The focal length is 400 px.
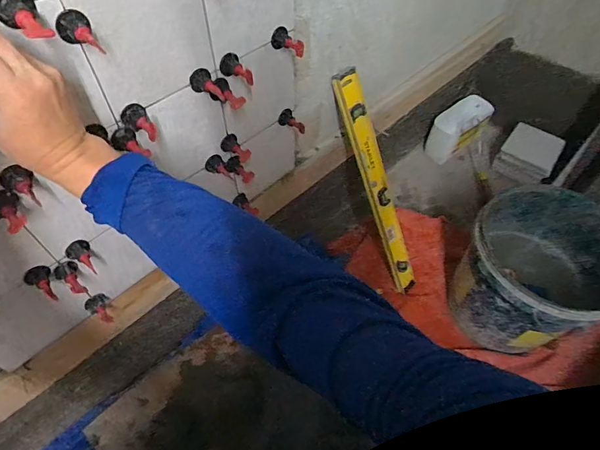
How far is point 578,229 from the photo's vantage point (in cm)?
94.8

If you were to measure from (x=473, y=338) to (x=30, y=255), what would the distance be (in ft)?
3.13

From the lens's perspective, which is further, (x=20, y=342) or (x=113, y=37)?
(x=20, y=342)

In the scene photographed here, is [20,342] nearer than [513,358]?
Yes

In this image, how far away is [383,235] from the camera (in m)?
1.02

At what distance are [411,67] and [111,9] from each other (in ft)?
2.67

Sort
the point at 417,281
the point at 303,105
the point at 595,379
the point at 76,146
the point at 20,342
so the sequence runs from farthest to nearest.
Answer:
the point at 417,281
the point at 595,379
the point at 303,105
the point at 20,342
the point at 76,146

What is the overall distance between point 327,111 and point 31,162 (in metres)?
0.61

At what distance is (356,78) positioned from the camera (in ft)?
2.64

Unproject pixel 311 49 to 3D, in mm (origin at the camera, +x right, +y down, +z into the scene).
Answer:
(20, -304, 703)

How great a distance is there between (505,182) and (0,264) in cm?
137.1

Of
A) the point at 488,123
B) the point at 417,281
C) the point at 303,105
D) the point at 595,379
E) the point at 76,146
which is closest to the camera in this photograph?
the point at 76,146

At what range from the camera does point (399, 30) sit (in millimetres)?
884

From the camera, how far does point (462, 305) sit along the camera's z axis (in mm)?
1020

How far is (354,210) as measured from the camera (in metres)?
1.25

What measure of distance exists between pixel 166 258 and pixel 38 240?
0.24 m

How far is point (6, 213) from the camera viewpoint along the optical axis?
429 millimetres

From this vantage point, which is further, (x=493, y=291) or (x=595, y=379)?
(x=595, y=379)

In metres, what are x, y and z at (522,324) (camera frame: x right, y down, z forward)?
(0.474, 0.213, 0.870)

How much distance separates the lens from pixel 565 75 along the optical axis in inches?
46.73

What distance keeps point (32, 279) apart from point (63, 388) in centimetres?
38.8

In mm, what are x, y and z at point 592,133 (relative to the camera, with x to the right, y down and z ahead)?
(826, -259, 1156)

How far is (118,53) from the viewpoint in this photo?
440 millimetres
